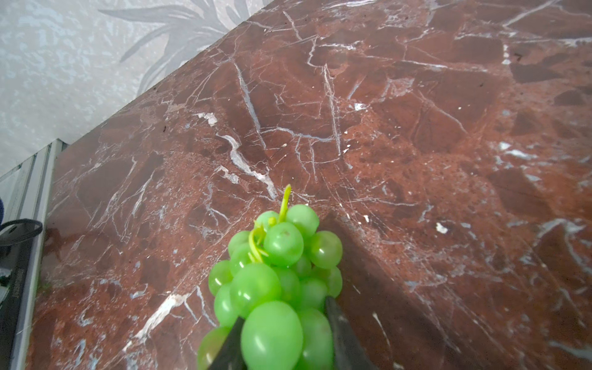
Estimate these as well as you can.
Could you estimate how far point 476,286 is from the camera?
107 mm
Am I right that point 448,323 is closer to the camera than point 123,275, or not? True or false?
True
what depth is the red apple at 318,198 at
Not found
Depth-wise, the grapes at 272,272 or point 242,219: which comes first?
The grapes at 272,272
